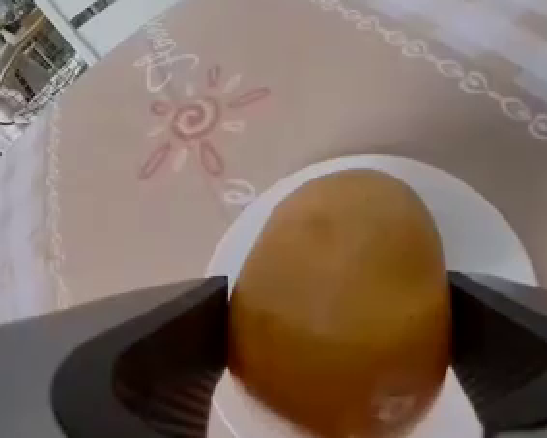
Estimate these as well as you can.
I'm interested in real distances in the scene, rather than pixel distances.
1. How far is pixel (x=391, y=47) from pixel (x=314, y=137)? Answer in a sentence.
The distance separating pixel (x=391, y=47) and pixel (x=314, y=137) is roughly 9.2 cm.
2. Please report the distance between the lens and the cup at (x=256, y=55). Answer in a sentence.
I can't tell, because I don't see any cup.
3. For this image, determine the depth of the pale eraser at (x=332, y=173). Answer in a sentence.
I don't see the pale eraser anywhere in the frame.
4. Check: pixel (x=546, y=226) nearer than 5 cm to camera?
no
5. Quick one: depth of the white plate at (x=505, y=249)? Answer in a sentence.
The distance from the camera to the white plate at (x=505, y=249) is 10.3 cm.
6. From the viewpoint of this shot, is the oval orange-brown food at (x=341, y=292) under 4.5 cm away?
no
